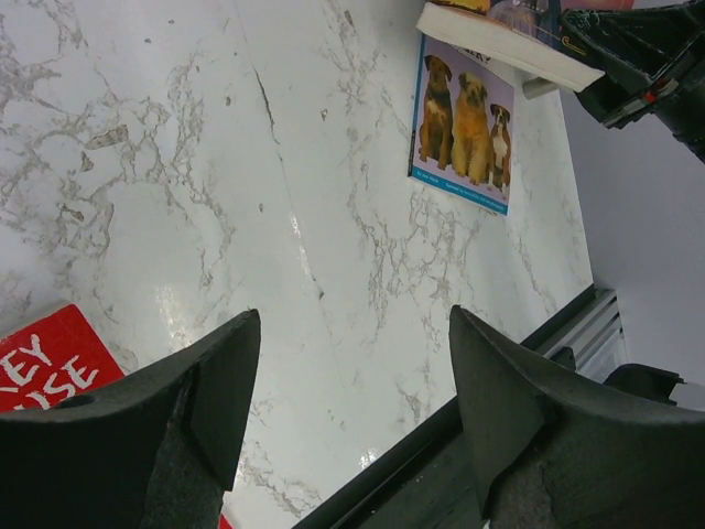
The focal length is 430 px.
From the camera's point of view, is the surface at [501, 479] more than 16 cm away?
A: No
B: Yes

A

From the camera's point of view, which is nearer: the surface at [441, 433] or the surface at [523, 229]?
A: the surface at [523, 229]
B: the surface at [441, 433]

B

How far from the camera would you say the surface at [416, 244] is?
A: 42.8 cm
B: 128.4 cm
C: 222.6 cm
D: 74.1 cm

A

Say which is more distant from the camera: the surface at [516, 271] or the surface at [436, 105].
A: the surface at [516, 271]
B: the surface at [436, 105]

A

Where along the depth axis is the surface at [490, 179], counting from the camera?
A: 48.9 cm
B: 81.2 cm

A

